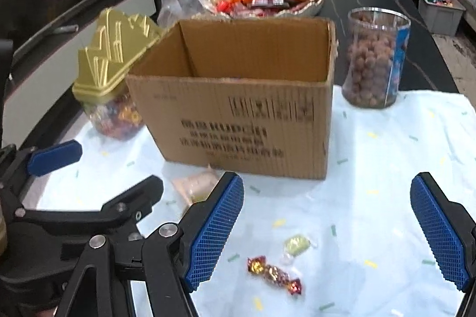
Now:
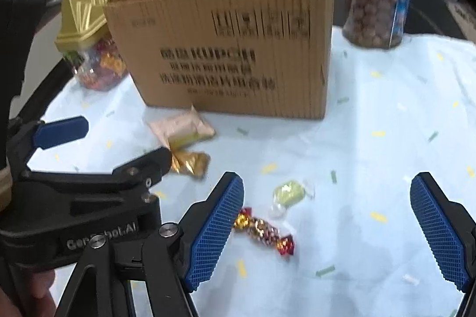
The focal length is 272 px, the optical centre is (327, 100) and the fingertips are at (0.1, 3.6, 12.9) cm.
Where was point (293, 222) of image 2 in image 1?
[300, 268]
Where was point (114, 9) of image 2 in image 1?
[136, 81]
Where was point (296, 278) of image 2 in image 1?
[303, 312]
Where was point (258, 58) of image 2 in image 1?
[269, 134]
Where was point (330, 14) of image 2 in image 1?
[330, 98]
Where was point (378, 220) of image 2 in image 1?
[371, 266]
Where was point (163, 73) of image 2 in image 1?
[183, 137]
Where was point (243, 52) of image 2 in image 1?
[256, 129]
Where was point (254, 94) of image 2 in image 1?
[265, 160]
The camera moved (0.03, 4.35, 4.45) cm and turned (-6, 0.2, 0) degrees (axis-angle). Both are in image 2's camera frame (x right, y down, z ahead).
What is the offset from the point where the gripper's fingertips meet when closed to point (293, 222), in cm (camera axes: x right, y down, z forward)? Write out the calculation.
Same point in image 1: (300, 268)
Lens distortion: too large to triangulate
Depth ≈ 21.2 cm
Right of the camera ≈ -2.8 cm
Down from the camera ≈ 10.4 cm
From the fingertips = (right, down, depth) - fingertips = (-2.8, 10.4, 21.2) - (0.1, 3.6, 12.9) = (-2.9, 6.8, 8.3) cm
Between the fingers? no
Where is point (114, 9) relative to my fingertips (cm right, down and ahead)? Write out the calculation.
Same point in image 1: (136, 81)
Lens distortion: too large to triangulate
Depth ≈ 19.3 cm
Right of the camera ≈ -20.8 cm
Down from the camera ≈ -8.9 cm
From the fingertips = (right, down, depth) - fingertips = (-20.8, -8.9, 19.3) - (0.1, 3.6, 12.9) = (-20.9, -12.5, 6.4) cm
Between the fingers? no
